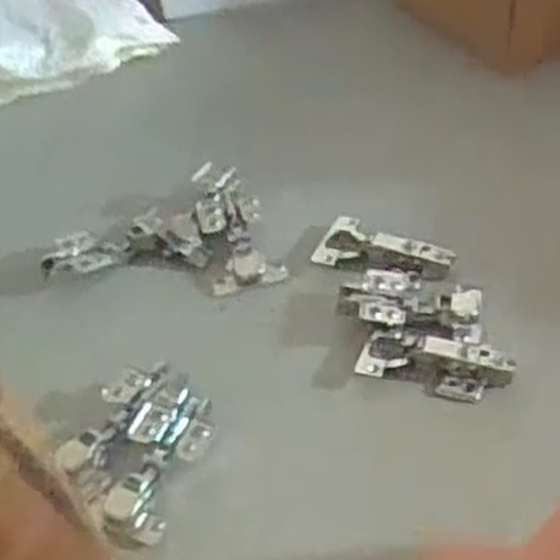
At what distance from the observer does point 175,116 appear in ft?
3.186

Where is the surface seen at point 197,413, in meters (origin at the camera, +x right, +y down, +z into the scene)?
(-0.055, 0.091, 0.648)

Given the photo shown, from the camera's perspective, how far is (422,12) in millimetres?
1233

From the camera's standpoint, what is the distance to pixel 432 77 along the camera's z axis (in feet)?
3.567

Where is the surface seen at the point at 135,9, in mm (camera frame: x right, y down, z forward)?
(-151, -287, 1078)

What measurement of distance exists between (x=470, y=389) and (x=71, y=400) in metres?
0.283

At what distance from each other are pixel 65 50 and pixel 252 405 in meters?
0.506

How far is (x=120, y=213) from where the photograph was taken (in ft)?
2.701

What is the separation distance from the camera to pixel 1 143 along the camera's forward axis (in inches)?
38.50

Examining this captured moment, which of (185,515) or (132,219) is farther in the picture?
(132,219)

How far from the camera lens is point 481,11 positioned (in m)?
1.196

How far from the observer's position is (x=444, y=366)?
0.653 metres

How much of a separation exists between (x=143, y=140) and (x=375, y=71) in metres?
0.256

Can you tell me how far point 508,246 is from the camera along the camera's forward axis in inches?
49.62

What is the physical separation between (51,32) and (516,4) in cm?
48.2

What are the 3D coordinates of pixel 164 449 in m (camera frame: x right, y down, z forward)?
(-0.075, 0.111, 0.630)

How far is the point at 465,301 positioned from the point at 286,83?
1.182 feet

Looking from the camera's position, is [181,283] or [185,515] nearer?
[185,515]

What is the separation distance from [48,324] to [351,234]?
24.6 centimetres

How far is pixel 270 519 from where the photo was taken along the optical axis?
598 mm
